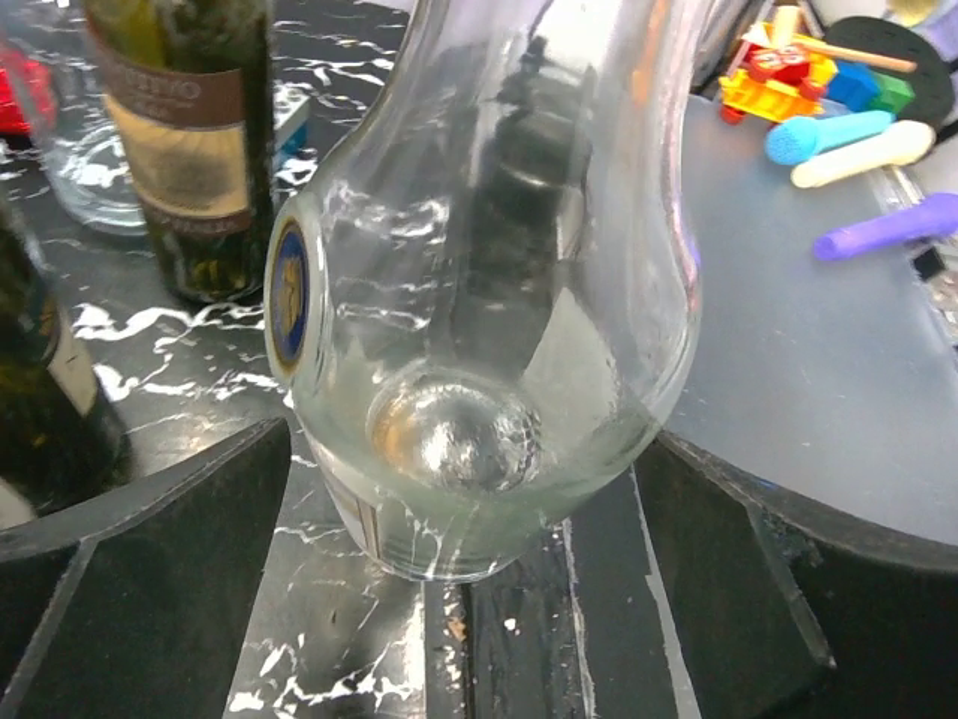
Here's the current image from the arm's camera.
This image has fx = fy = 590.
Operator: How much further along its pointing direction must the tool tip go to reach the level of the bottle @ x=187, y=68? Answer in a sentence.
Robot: Ignoring sideways offset, the bottle @ x=187, y=68 is ahead of the fingertips along the tool axis by 0.158 m.
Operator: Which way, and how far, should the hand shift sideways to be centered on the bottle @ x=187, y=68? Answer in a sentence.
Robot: The lateral offset of the bottle @ x=187, y=68 from the gripper fingertips is 0.111 m to the left.
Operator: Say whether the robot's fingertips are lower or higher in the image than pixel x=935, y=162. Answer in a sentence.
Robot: The robot's fingertips are lower in the image.
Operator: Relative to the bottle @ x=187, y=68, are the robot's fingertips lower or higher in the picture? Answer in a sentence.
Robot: In the picture, the robot's fingertips appear lower than the bottle @ x=187, y=68.
